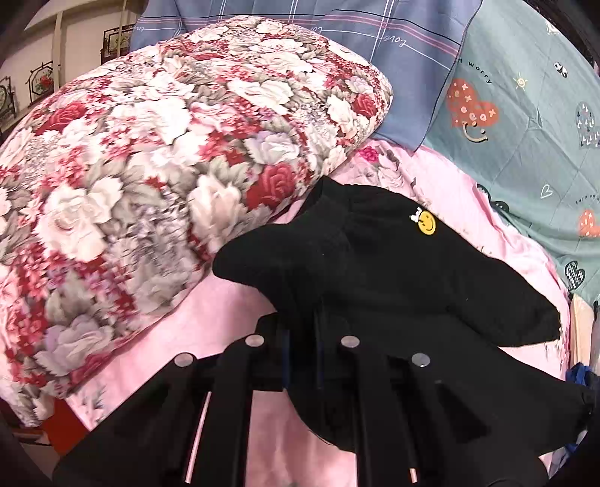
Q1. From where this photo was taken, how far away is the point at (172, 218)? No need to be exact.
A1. around 16 cm

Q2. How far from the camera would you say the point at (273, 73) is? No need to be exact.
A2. around 30 cm

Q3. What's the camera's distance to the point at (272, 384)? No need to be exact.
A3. around 7 cm

